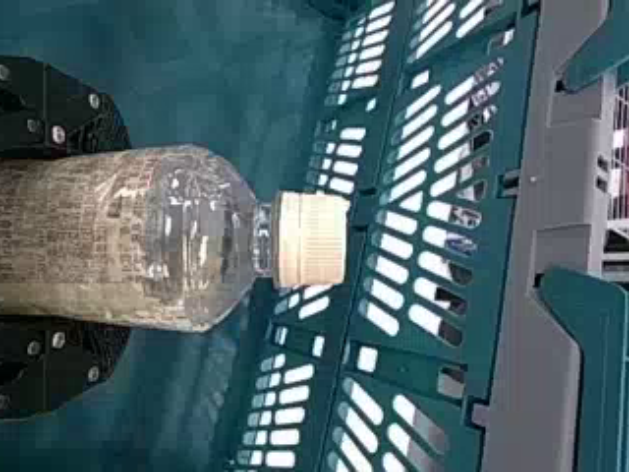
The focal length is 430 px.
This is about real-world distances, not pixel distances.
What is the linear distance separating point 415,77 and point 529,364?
187 millimetres

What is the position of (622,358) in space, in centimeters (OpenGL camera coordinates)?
(9.4, -3.8, -13.7)

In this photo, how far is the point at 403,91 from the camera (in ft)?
0.919

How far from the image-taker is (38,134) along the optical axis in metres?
0.127

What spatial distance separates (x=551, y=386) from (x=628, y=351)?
0.025m

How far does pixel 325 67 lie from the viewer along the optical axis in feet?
1.281

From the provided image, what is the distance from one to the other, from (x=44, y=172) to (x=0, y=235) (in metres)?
0.024

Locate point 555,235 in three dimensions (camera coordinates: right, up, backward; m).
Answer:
(0.090, 0.000, -0.167)

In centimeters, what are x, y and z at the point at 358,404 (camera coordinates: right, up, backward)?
(2.3, -8.9, -22.9)

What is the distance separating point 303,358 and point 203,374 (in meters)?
0.084

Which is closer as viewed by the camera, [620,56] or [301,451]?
[620,56]

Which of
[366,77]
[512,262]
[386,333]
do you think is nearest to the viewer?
[512,262]

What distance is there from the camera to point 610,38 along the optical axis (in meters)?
0.172

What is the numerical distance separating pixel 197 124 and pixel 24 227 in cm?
21.7

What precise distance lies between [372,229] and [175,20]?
0.733 ft

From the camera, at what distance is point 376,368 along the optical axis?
226mm

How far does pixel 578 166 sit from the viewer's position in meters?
0.167

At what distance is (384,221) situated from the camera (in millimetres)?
255

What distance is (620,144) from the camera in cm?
112.0

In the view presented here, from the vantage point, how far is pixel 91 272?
0.412 ft

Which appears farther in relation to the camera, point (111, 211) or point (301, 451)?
point (301, 451)

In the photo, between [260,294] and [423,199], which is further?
[260,294]

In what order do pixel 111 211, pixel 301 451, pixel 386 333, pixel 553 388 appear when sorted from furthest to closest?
pixel 301 451 → pixel 386 333 → pixel 553 388 → pixel 111 211
